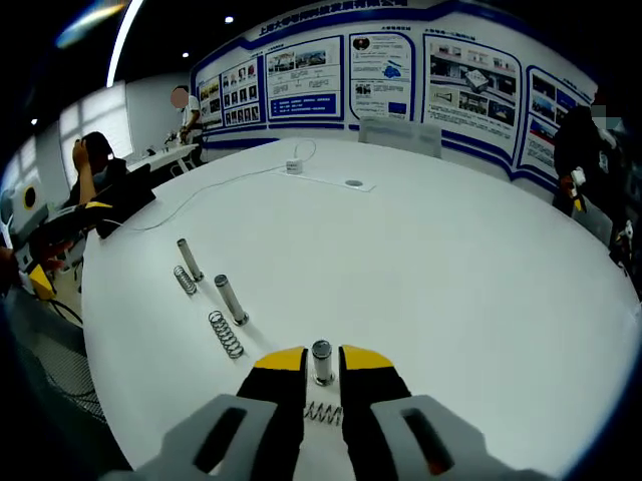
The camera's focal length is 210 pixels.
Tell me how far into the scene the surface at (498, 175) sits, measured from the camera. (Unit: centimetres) 137.9 cm
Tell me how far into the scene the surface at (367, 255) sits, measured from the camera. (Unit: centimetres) 26.6 cm
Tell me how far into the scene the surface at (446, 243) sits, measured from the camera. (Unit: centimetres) 28.5 cm
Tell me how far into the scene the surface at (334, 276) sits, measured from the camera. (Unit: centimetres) 23.9 cm
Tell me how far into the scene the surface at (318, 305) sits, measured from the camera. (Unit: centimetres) 20.6 cm
